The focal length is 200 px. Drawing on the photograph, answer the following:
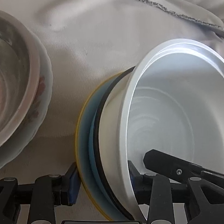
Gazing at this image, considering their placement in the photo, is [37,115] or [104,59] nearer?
[37,115]

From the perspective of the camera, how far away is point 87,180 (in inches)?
4.33

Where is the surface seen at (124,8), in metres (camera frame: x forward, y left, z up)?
(0.344, -0.025, 0.192)

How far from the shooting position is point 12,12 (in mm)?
243

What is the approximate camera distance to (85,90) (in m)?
0.238

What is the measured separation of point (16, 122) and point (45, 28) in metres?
0.169

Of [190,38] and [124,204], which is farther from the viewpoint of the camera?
[190,38]

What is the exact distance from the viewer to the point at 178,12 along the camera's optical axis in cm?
43.3

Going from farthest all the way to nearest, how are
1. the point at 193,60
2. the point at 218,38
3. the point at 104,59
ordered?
the point at 218,38
the point at 104,59
the point at 193,60

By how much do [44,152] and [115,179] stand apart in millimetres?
119

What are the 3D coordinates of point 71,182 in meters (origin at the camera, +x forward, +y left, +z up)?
(0.099, 0.021, -0.036)

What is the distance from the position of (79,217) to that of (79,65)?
0.578 feet

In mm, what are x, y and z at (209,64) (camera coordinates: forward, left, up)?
(149, -79, 38)

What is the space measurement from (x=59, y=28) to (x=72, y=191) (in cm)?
23.3

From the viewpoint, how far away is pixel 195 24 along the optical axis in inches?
17.30

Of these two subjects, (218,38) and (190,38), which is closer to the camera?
(190,38)

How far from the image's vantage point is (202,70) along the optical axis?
154 millimetres

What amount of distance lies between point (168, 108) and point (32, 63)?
0.413 feet

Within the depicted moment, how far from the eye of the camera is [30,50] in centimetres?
16.7

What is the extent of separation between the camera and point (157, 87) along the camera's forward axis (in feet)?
0.566

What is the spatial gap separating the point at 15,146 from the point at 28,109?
0.104 ft

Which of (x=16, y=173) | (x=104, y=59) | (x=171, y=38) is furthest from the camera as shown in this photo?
(x=171, y=38)

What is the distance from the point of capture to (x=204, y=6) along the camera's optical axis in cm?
48.3
